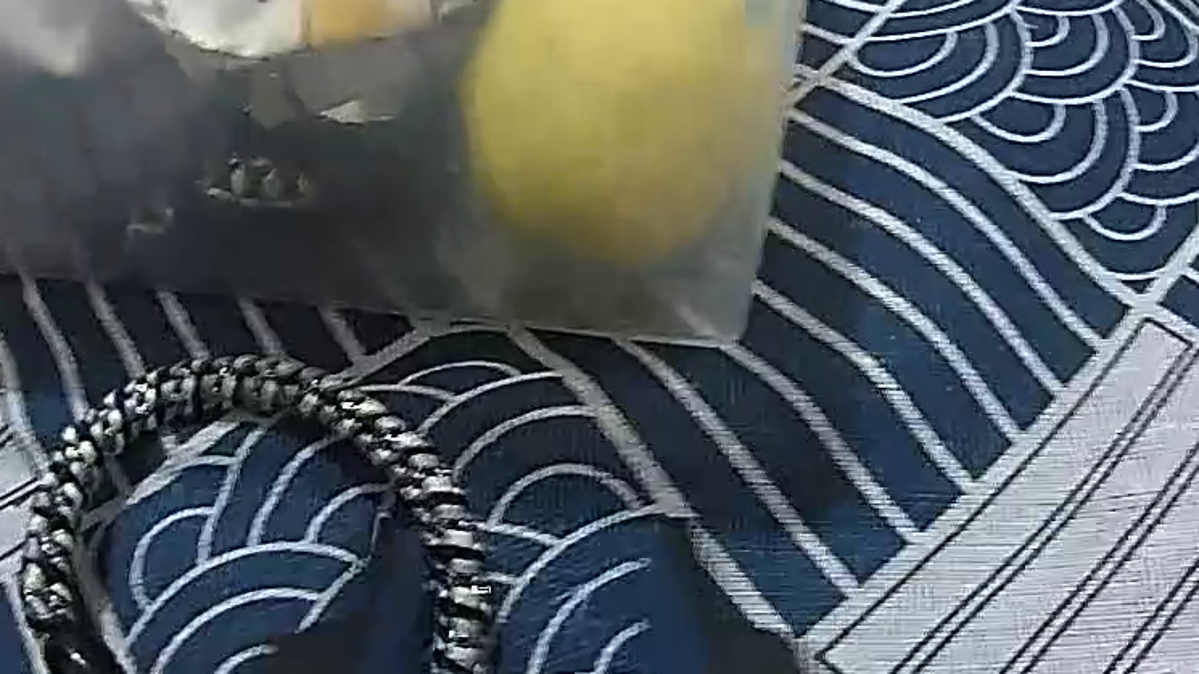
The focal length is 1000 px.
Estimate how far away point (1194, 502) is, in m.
0.110
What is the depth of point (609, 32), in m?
0.098
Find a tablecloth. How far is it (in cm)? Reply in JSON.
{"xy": [1032, 372], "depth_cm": 12.8}
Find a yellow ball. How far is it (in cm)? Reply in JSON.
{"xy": [613, 113], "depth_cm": 10.7}
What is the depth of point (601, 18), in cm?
9.6
